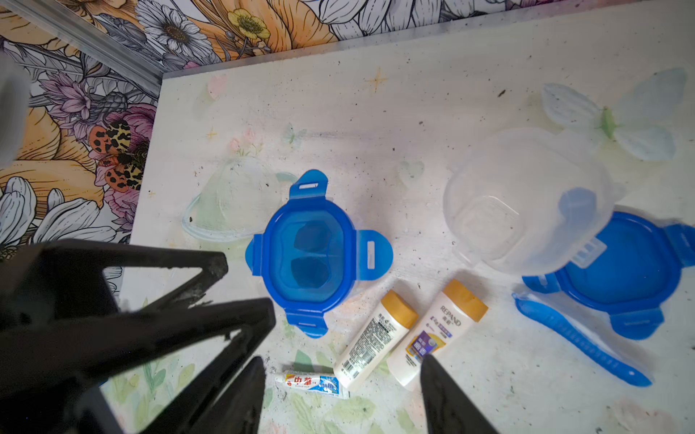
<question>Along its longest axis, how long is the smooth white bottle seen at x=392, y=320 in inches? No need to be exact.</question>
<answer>Around 5 inches</answer>
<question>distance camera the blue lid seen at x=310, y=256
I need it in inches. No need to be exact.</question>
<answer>Around 8 inches</answer>
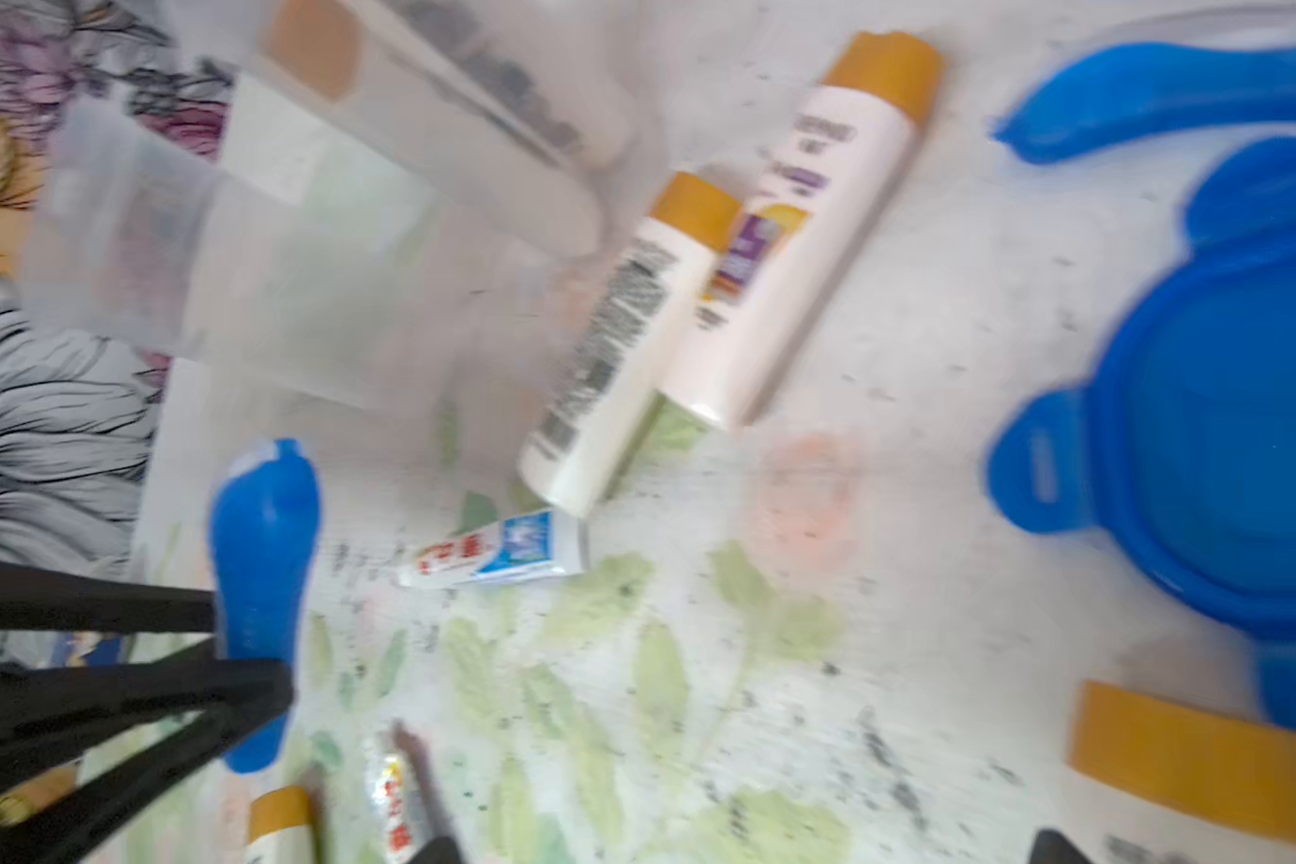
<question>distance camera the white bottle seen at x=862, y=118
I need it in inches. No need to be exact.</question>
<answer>Around 7 inches</answer>
